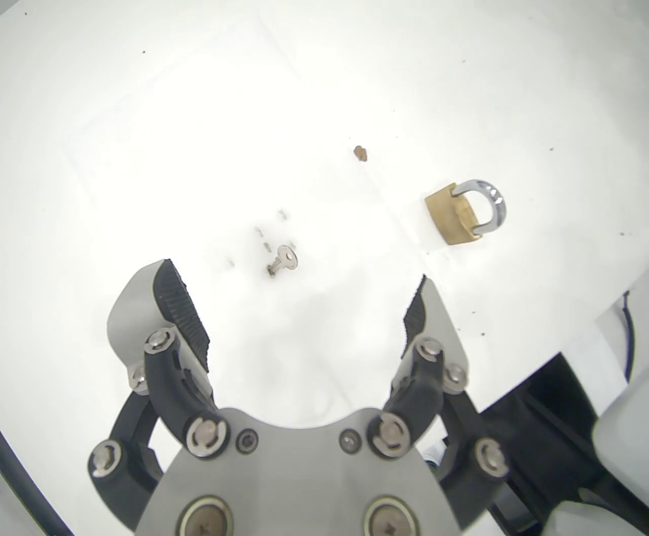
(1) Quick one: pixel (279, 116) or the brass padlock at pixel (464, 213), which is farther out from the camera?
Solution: pixel (279, 116)
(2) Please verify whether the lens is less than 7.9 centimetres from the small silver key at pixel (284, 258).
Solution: Nope.
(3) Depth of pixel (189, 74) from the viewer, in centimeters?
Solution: 19.4
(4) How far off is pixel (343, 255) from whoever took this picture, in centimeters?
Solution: 19.6
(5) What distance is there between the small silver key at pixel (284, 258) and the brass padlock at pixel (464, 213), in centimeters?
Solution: 13.5
